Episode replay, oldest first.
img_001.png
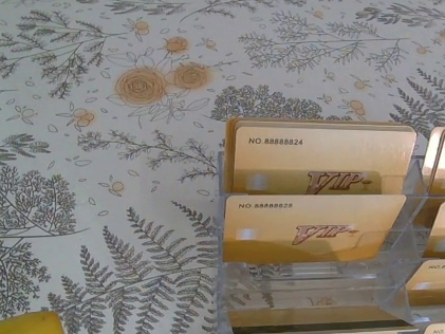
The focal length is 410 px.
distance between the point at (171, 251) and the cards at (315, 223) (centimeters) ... 11.0
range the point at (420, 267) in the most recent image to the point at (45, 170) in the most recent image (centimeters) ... 24.7
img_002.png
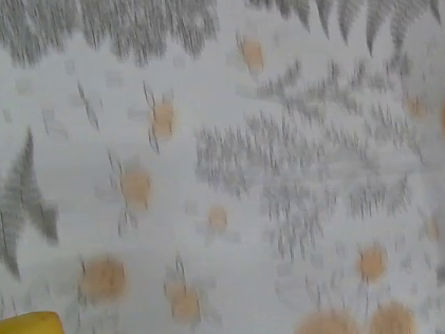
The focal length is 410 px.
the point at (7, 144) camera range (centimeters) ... 18.5
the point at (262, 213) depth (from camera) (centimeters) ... 20.9
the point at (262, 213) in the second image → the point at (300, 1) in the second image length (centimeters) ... 12.7
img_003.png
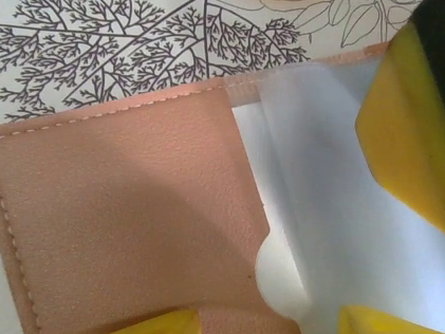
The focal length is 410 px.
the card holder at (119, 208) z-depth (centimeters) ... 10.6
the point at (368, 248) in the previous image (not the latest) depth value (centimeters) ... 22.2
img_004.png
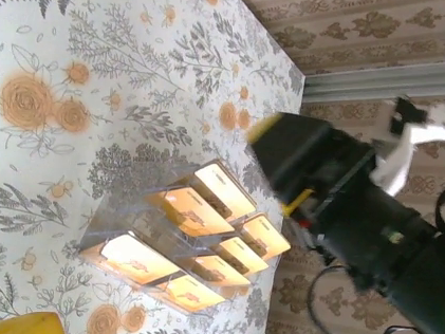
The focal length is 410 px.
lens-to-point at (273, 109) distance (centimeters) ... 68.0
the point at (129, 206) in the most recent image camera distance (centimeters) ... 41.2
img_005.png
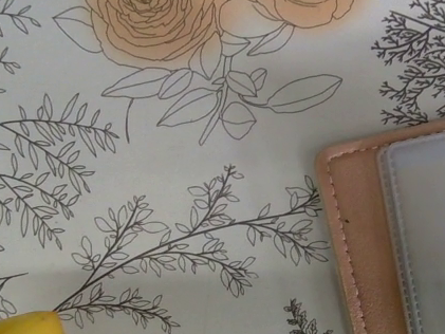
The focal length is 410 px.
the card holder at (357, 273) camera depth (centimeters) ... 10.5
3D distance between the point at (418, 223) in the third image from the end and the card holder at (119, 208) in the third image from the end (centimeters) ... 7.7
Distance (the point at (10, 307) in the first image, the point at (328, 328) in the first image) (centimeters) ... 18.2
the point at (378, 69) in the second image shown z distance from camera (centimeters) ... 24.7
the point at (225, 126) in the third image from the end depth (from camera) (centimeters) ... 11.1
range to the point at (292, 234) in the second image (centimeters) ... 21.1
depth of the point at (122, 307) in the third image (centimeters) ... 10.0
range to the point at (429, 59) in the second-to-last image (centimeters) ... 66.2
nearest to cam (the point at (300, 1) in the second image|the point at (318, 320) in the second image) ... point at (318, 320) in the second image
